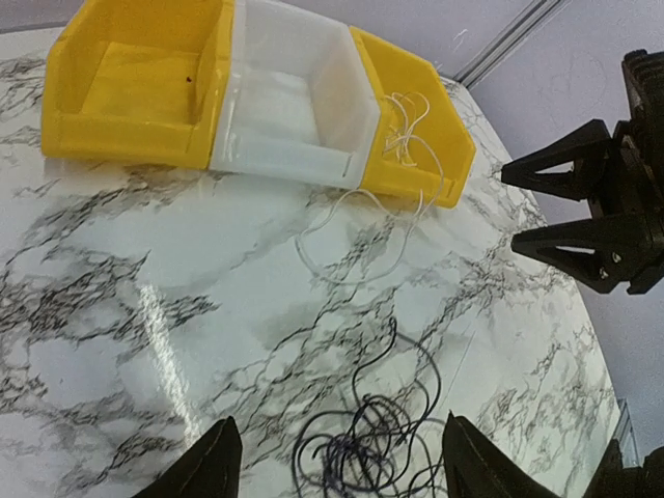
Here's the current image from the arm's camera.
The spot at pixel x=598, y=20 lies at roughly 15.9 inches from the camera.
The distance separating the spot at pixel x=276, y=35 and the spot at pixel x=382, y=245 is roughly 9.1 inches.
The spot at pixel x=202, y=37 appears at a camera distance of 11.0 inches.
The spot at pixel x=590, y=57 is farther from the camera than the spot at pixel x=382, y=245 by 5.2 inches.
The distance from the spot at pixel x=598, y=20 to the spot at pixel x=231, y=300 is 28.3 inches.
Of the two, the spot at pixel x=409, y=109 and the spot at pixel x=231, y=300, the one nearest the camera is the spot at pixel x=231, y=300.
